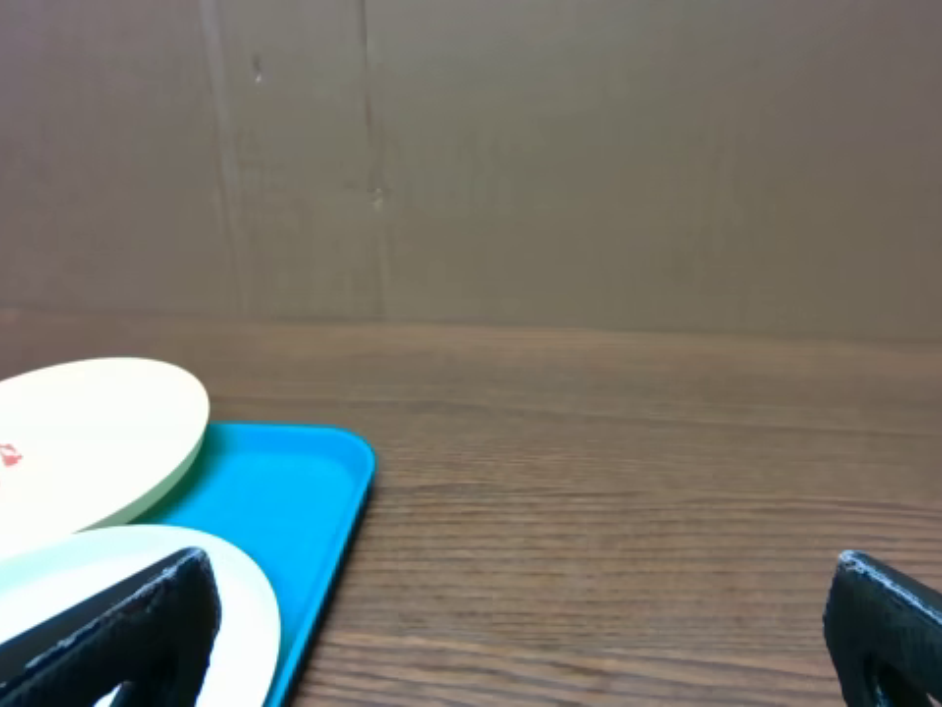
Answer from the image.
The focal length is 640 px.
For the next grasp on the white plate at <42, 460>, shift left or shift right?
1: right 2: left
2: left
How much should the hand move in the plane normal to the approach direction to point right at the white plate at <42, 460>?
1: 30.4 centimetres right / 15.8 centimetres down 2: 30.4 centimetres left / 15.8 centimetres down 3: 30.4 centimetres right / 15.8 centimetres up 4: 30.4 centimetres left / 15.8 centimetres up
2: 30.4 centimetres left / 15.8 centimetres down
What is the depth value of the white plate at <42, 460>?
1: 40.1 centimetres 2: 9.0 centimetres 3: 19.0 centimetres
1: 40.1 centimetres
